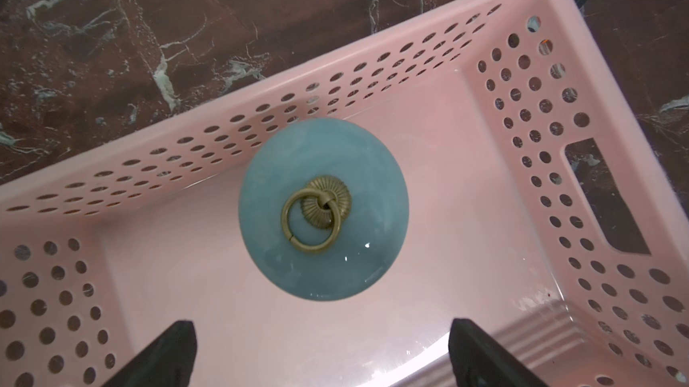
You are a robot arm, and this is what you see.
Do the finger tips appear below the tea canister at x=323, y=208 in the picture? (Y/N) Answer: Y
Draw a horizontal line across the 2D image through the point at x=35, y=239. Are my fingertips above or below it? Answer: below
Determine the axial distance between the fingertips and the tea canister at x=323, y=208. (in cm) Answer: 3.3
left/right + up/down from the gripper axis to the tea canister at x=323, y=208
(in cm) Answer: right 0.1 / up 2.6
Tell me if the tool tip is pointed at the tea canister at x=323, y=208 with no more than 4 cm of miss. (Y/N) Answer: Y
